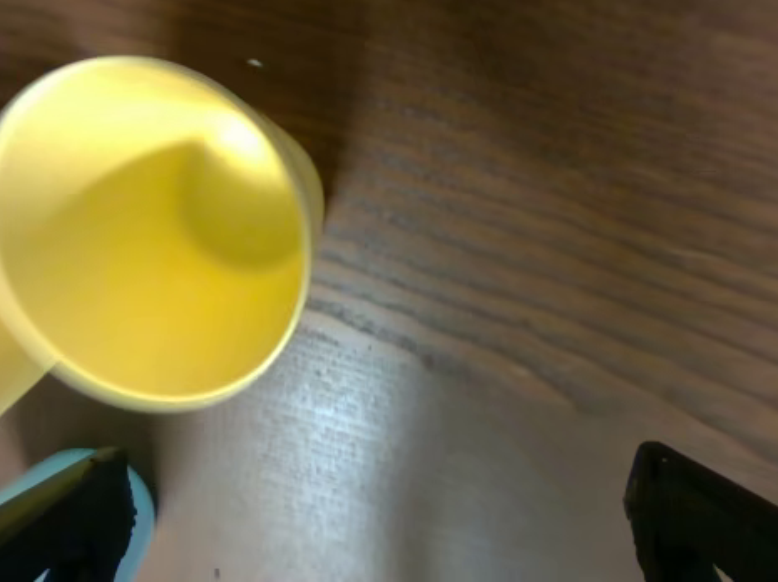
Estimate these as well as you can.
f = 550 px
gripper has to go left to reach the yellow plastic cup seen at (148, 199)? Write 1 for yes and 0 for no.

1

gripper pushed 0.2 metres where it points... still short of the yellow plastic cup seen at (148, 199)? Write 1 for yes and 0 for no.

0

